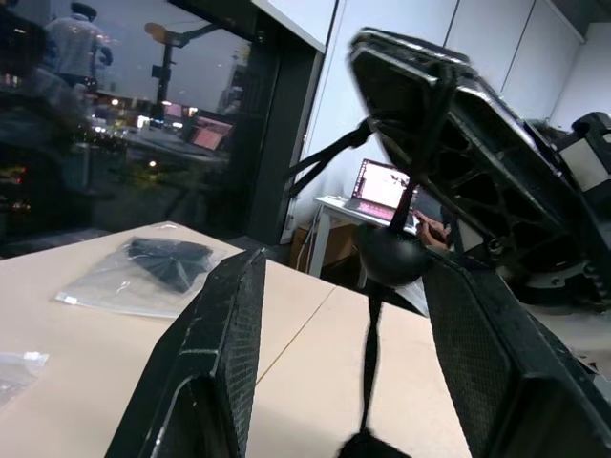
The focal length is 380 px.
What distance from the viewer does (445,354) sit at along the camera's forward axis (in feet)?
0.277

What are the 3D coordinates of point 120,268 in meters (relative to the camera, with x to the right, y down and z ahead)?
(-0.289, 0.059, 0.585)

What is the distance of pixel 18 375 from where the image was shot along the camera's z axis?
13.66 inches

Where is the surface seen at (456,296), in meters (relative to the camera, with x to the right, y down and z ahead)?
(0.031, 0.013, 0.077)

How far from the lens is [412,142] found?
0.089m

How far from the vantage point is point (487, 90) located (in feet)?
0.276

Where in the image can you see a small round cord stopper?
(391,255)

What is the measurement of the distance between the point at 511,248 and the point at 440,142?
1.51 inches

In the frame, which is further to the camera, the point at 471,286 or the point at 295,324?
the point at 295,324

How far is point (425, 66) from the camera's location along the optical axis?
83mm

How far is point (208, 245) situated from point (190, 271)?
16.1 cm

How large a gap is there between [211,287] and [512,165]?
74mm

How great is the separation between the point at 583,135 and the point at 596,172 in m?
0.015

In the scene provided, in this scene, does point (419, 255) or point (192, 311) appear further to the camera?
point (419, 255)

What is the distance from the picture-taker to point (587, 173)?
98mm

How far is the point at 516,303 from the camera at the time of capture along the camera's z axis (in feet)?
0.226

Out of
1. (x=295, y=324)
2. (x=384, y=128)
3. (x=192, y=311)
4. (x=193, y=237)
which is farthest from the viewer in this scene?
(x=193, y=237)

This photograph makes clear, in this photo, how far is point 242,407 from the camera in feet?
0.223
